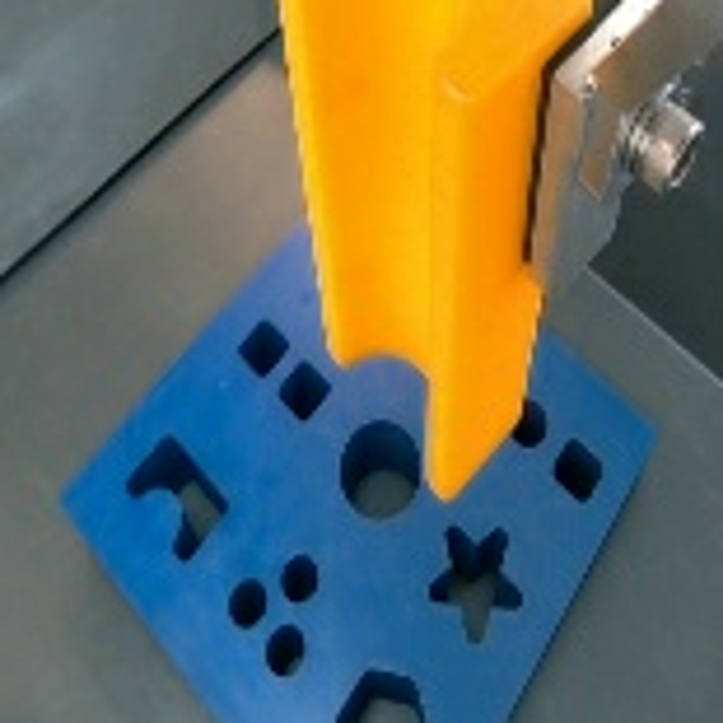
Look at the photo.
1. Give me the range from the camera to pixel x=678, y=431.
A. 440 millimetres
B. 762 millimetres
A
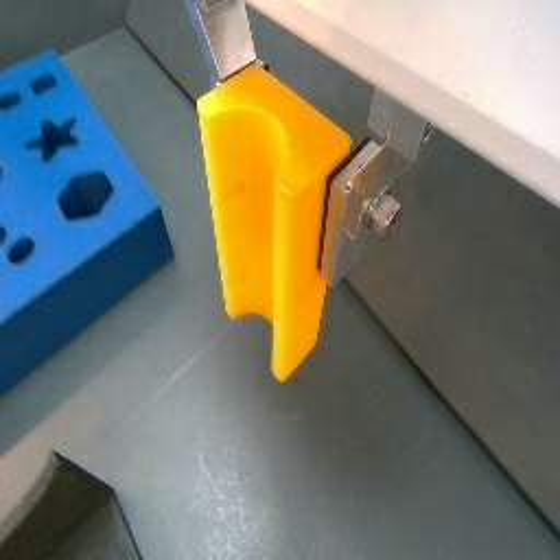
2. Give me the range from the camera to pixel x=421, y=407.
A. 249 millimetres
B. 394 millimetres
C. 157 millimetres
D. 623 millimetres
A
